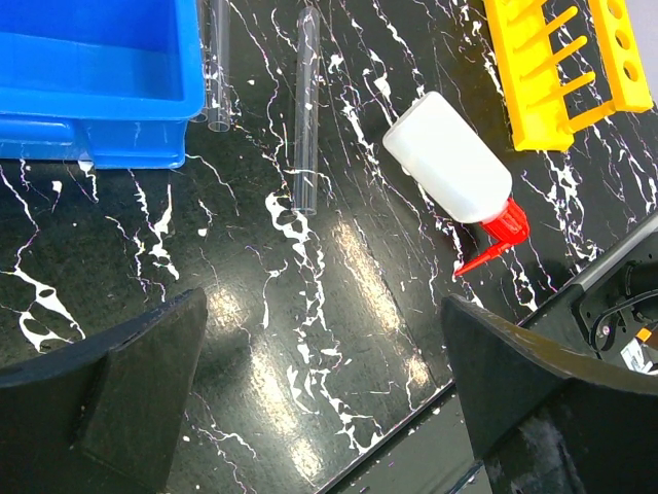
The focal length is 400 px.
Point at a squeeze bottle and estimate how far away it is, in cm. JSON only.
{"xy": [437, 148], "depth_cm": 30.9}
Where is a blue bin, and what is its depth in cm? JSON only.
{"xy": [101, 76], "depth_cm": 26.4}
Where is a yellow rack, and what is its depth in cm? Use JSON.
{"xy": [542, 126], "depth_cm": 42.0}
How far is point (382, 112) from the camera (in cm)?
35.7
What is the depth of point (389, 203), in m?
0.342
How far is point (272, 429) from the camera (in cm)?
27.1
